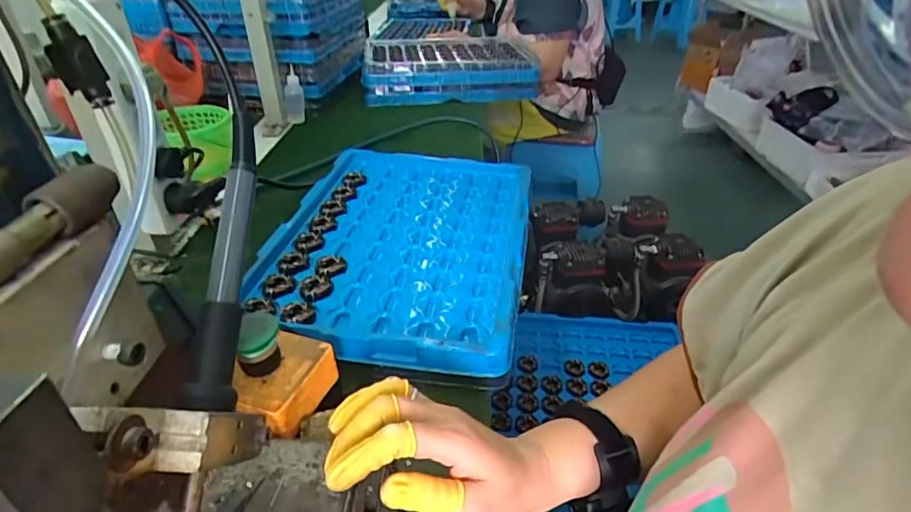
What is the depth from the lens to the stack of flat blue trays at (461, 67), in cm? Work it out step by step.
Edges: (361, 75), (540, 73)
Actual size across the view ~ 41.7 cm
Size in pixels = sqrt((540 - 361)**2 + (75 - 73)**2) = 179 px
Focal length ~ 510 px
Distance from the camera = focal length * actual size / size in pixels = 510 * 41.7 / 179 = 118.8 cm
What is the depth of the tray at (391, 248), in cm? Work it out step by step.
Edges: (243, 275), (522, 274)
Actual size across the view ~ 31.2 cm
Size in pixels = sqrt((522 - 243)**2 + (275 - 274)**2) = 279 px
Distance from the camera = focal length * actual size / size in pixels = 510 * 31.2 / 279 = 57.0 cm
